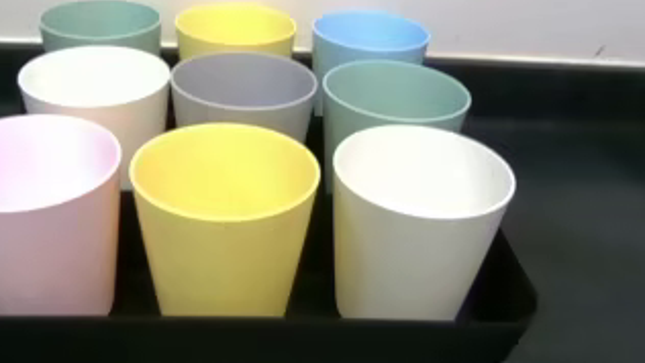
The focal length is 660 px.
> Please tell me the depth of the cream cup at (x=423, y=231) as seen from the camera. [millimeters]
250 millimeters from the camera.
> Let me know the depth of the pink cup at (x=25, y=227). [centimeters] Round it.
About 24 centimeters.
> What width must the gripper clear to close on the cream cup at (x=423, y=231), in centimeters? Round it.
About 7 centimeters across.
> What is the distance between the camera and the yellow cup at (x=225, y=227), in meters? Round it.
Looks like 0.24 meters.
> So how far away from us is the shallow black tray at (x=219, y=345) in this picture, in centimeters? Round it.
It's 27 centimeters away.
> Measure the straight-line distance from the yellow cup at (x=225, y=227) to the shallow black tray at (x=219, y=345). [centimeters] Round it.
I'd say 6 centimeters.
